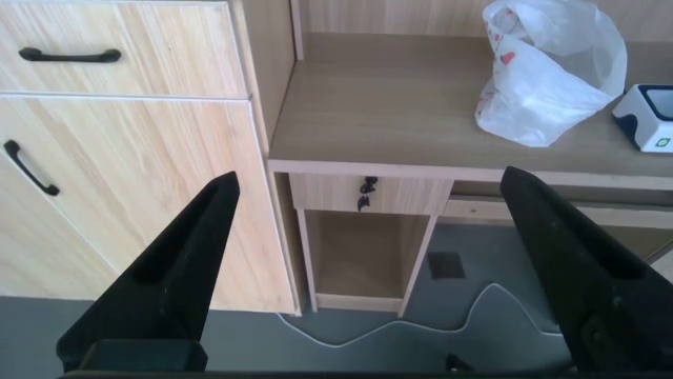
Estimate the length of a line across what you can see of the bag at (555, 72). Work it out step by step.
True size ≈ 20.2 cm
Edge pixels: (493, 68), (624, 78)
Size in the image = √((624 − 493)² + (78 − 68)²) = 131 px
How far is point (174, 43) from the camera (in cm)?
43.2
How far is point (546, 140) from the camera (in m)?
0.571
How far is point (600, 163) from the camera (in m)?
0.571
